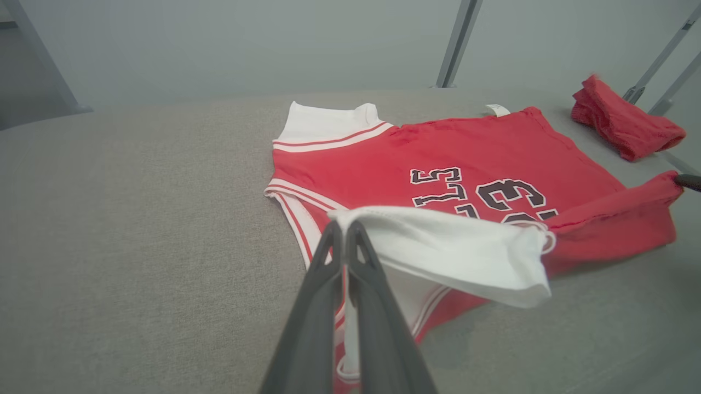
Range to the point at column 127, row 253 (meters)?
0.214 meters.
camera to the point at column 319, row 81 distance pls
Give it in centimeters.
72.5 centimeters.
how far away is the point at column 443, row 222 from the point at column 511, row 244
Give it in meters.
0.037 meters.
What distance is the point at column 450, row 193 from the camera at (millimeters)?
281 millimeters.
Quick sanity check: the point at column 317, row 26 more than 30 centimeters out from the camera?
Yes.
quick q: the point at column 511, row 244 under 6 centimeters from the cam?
No.
